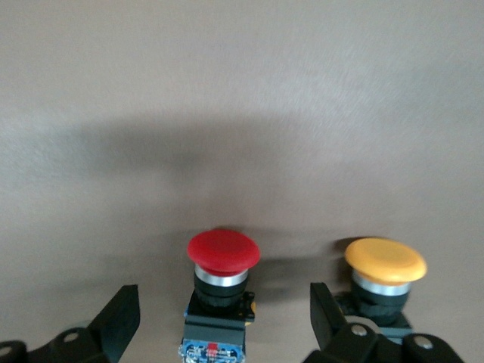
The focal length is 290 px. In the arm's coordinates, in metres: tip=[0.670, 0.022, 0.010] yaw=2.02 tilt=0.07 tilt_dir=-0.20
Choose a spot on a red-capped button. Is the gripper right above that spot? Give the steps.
Red-capped button: pixel (223, 262)
Spot straight below the gripper: (224, 289)
Offset right in the picture ≈ 0.001 m
Offset up in the picture ≈ 0.021 m
Picture right, in the arm's axes = (cos(yaw), sin(yaw)) = (cos(2.02), sin(2.02)) = (-0.434, 0.901)
Picture up, in the arm's axes = (-sin(yaw), cos(yaw)) = (-0.901, -0.434)
Move = offset right × picture right + offset up × picture up = 0.001 × (-0.434, 0.901) + 0.021 × (-0.901, -0.434) = (-0.019, -0.008) m
Goal = tip + move = (0.670, 0.022) + (-0.019, -0.008) = (0.651, 0.014) m
Length of the move = √((-0.019)² + (-0.008)²) = 0.021 m
Lined up (within 0.02 m)? 0.021 ≥ 0.02, so no
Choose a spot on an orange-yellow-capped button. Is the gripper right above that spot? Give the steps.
Orange-yellow-capped button: pixel (386, 265)
Spot straight below the gripper: (224, 289)
Offset right in the picture ≈ 0.086 m
Offset up in the picture ≈ 0.017 m
Picture right, in the arm's axes = (cos(yaw), sin(yaw)) = (cos(2.02), sin(2.02)) = (-0.434, 0.901)
Picture up, in the arm's axes = (-sin(yaw), cos(yaw)) = (-0.901, -0.434)
Move = offset right × picture right + offset up × picture up = 0.086 × (-0.434, 0.901) + 0.017 × (-0.901, -0.434) = (-0.053, 0.070) m
Goal = tip + move = (0.670, 0.022) + (-0.053, 0.070) = (0.617, 0.092) m
Length of the move = √((-0.053)² + 0.070²) = 0.088 m
Lined up (within 0.02 m)? 0.088 ≥ 0.02, so no
